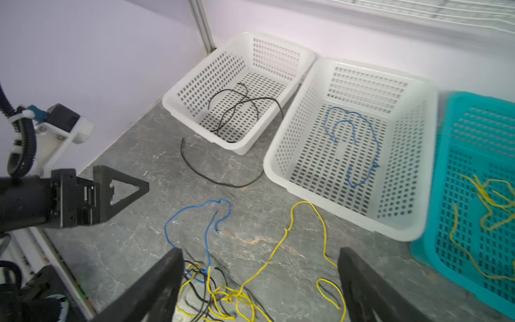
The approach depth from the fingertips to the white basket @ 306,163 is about 32.0 centimetres.
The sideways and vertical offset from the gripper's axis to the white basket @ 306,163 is 11.7 centimetres right and 12.8 centimetres down.
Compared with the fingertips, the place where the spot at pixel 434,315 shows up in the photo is lower.
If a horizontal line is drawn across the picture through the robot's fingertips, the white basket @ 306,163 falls above it.
